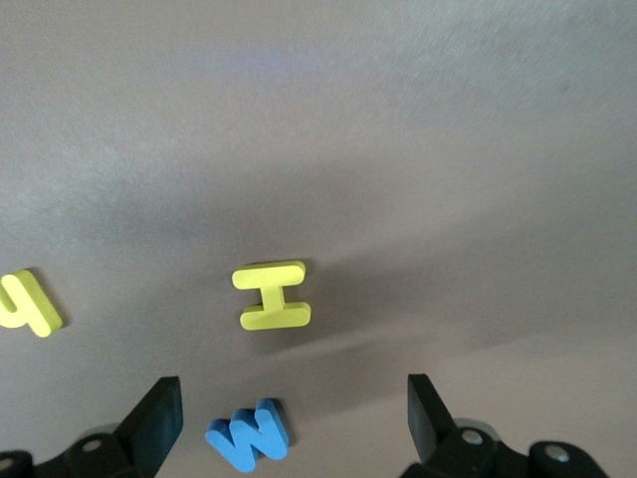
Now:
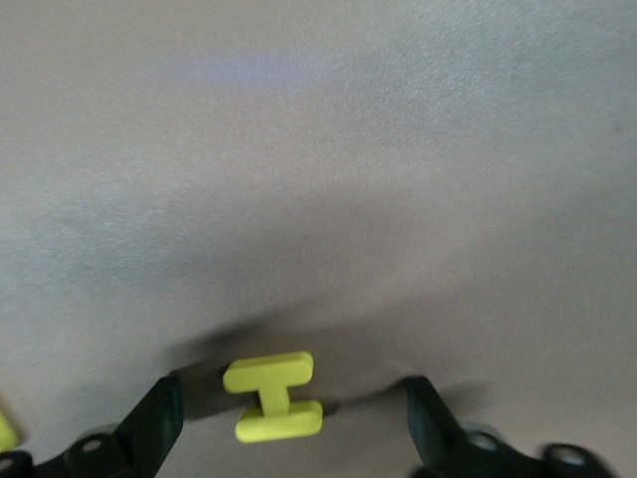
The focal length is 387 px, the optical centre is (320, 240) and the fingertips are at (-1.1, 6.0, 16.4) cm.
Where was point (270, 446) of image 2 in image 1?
[267, 337]
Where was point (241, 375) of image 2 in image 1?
[246, 274]
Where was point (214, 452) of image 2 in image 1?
[222, 340]
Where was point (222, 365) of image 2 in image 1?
[231, 270]
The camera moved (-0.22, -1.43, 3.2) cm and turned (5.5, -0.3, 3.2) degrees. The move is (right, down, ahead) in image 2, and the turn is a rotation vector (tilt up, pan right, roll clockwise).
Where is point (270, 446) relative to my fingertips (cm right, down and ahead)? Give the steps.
Match in image 1: (267, 337)
Lens distortion: small
Without the rotation = (267, 337) rotated by (-5.5, 0.3, -3.2) degrees = (274, 380)
Disparity in y = 380 - 446 = -66 px
Pixels from centre = 380 - 240 = 140 px
Depth = (focal length × move down - pixels from centre × move ahead) / disparity = (387 × (-1.43) - 140 × 3.2) / (-66) = (-553.41 - 448) / (-66) = -1001.41 / (-66) = 15.2 cm
Right of the camera = (x - centre x) × depth / focal length = (270 - 320) × 15.2 / 387 = -2.0 cm
Down from the camera = (y - centre y) × depth / focal length = (446 - 240) × 15.2 / 387 = 8.1 cm
Offset = (right, down, depth) - fingertips = (-2.0, 8.1, 15.2) - (-1.1, 6.0, 16.4) = (-0.9, 2.1, -1.2) cm
Is that point where the fingertips would close? no
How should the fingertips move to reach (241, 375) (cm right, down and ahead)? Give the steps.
Match in image 1: (246, 274)
Lens distortion: small
Without the rotation = (246, 274) rotated by (-5.5, 0.3, -3.2) degrees = (250, 316)
Disparity in y = 316 - 375 = -59 px
Pixels from centre = 316 - 240 = 76 px
Depth = (focal length × move down - pixels from centre × move ahead) / disparity = (387 × (-1.43) - 76 × 3.2) / (-59) = (-553.41 - 243.2) / (-59) = -796.61 / (-59) = 13.5 cm
Right of the camera = (x - centre x) × depth / focal length = (241 - 320) × 13.5 / 387 = -2.8 cm
Down from the camera = (y - centre y) × depth / focal length = (375 - 240) × 13.5 / 387 = 4.7 cm
Offset = (right, down, depth) - fingertips = (-2.8, 4.7, 13.5) - (-1.1, 6.0, 16.4) = (-1.7, -1.3, -2.9) cm
Is that point where the fingertips would close? maybe
